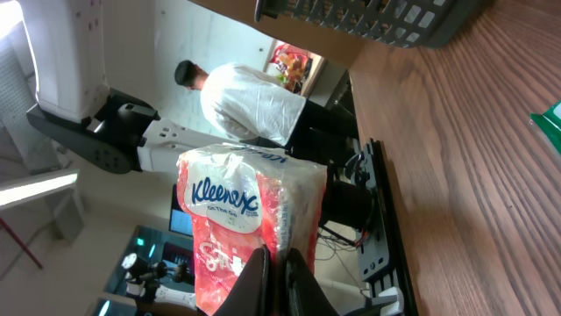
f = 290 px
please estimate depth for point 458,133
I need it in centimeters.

33.7

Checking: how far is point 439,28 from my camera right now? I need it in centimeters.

40.0

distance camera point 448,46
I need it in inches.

16.2

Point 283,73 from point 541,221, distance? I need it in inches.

91.1

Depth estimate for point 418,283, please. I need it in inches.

12.8

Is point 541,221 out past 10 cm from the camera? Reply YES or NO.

YES

